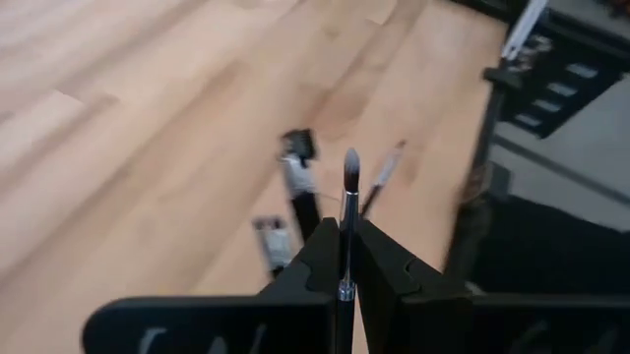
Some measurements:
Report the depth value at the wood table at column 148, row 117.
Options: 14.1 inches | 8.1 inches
14.1 inches
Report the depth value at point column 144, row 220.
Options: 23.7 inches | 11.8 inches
11.8 inches
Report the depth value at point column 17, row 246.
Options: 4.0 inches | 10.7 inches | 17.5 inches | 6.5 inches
10.7 inches
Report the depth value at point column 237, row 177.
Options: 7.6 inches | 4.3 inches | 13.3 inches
13.3 inches
